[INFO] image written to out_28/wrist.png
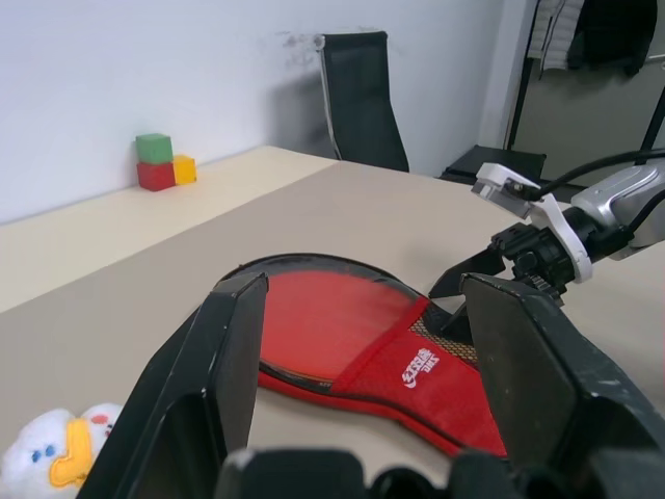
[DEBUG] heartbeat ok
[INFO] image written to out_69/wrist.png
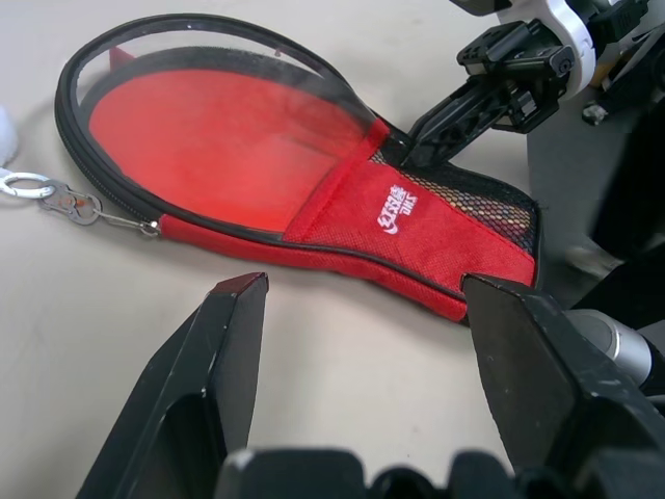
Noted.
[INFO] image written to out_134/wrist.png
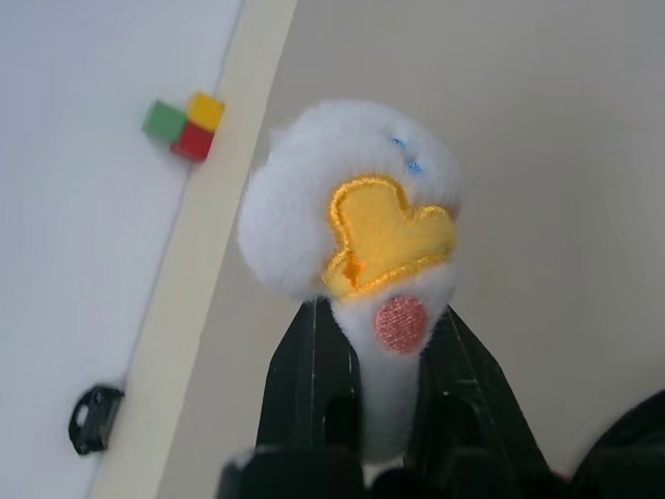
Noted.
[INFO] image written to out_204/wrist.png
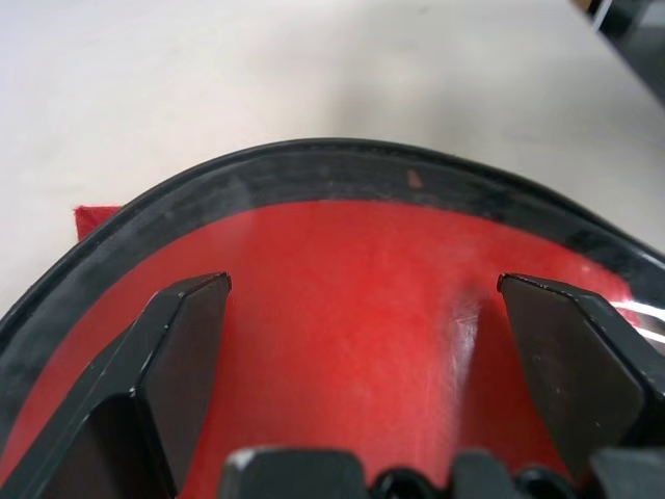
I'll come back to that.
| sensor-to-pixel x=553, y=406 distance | 7.9cm |
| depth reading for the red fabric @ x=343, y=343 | 10.3cm |
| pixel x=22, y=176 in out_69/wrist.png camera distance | 18.6cm |
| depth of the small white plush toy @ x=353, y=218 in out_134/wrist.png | 6.8cm |
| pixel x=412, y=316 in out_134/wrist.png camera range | 6.4cm |
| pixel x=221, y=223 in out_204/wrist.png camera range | 12.7cm |
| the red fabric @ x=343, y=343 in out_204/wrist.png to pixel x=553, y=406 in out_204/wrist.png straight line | 4.7cm |
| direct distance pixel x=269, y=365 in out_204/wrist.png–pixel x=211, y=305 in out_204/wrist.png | 2.0cm |
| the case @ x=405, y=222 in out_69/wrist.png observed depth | 20.2cm |
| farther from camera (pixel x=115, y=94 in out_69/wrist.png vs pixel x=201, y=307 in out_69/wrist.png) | pixel x=115, y=94 in out_69/wrist.png |
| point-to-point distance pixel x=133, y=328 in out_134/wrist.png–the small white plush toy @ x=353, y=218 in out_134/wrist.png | 66.7cm |
